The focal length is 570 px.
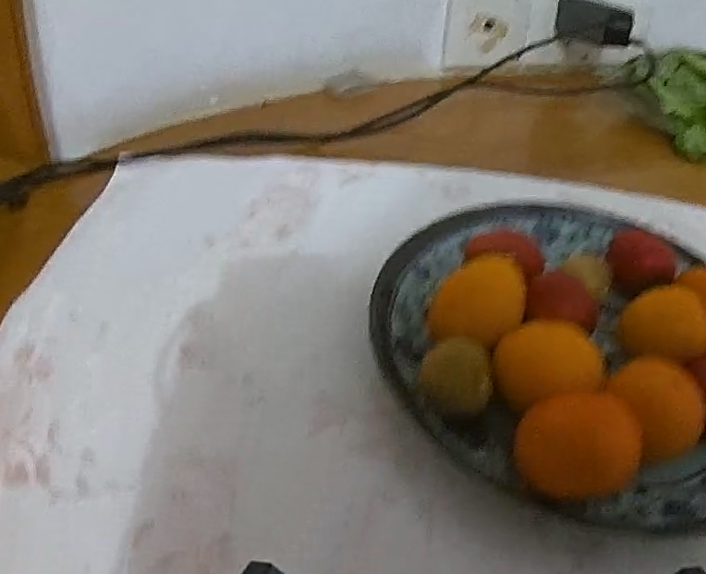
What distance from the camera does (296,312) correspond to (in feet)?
0.745

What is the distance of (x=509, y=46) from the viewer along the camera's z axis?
49.3cm

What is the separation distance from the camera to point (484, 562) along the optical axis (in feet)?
0.468

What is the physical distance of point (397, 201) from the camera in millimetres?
302

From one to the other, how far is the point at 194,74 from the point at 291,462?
0.332 metres

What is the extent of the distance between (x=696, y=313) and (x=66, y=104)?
40.5 centimetres

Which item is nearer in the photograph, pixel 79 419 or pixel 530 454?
pixel 530 454

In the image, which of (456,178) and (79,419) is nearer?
(79,419)

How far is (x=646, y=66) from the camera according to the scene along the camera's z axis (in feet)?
1.368

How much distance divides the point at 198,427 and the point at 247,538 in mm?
46

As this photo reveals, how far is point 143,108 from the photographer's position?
39.4 cm

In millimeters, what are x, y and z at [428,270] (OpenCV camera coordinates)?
(30, -7, 228)

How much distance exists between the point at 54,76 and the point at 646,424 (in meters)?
0.408

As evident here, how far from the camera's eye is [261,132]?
37.8 centimetres

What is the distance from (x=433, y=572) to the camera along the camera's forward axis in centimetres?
14.1

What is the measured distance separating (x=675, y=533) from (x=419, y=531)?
76mm

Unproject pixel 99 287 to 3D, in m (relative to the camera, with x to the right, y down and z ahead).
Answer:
(-0.118, -0.005, 0.246)

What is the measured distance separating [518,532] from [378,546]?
0.042m

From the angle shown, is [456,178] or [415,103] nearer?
[456,178]

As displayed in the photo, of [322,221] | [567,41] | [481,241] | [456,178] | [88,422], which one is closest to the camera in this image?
[88,422]

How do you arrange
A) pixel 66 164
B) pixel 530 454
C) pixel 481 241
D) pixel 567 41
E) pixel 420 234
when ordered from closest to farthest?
pixel 530 454 → pixel 481 241 → pixel 420 234 → pixel 66 164 → pixel 567 41

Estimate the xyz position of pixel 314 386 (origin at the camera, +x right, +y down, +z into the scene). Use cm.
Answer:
(-1.4, 3.4, 19.6)

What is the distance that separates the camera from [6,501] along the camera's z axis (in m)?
0.159
